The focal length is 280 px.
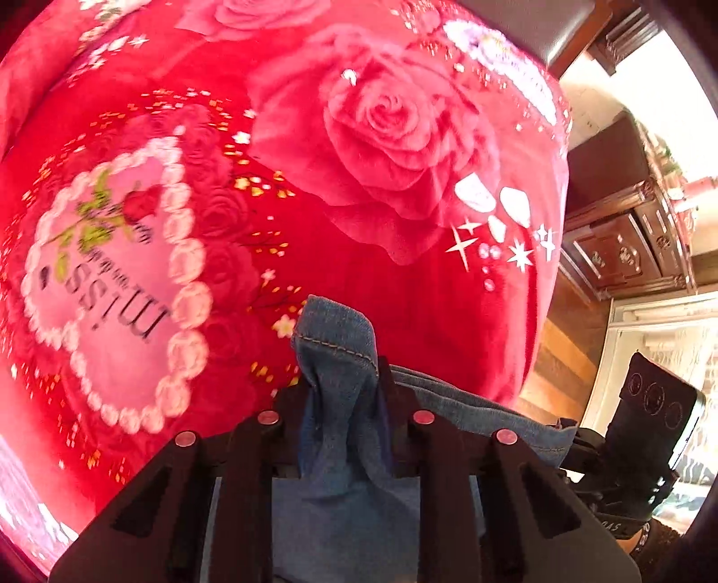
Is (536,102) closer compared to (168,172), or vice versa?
(168,172)

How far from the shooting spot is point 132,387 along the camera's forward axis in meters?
0.14

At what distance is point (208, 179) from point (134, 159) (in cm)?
8.1

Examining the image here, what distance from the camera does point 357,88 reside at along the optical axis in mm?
202

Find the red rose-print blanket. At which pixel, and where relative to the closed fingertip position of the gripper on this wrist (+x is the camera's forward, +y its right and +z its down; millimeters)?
(381,134), offset (69, 30, -165)

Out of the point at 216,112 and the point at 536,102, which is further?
the point at 536,102

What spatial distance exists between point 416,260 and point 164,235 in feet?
0.58

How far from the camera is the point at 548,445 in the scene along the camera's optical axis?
0.12m

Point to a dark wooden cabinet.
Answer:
(628, 241)

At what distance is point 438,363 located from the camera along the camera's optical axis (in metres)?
0.18

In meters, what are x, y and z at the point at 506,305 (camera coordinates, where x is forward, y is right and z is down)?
(0.200, 0.132, 0.010)

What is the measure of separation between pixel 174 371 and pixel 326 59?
0.993ft

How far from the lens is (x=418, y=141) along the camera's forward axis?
0.21 metres

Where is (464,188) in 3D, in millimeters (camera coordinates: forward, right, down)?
(207, 101, -89)

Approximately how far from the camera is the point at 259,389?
0.518 ft

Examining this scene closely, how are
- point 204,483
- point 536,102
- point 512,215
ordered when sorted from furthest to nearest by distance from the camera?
point 536,102 → point 512,215 → point 204,483

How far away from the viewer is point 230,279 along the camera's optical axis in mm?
164

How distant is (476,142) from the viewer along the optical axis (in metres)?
0.22

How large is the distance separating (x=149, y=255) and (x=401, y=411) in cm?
18.0
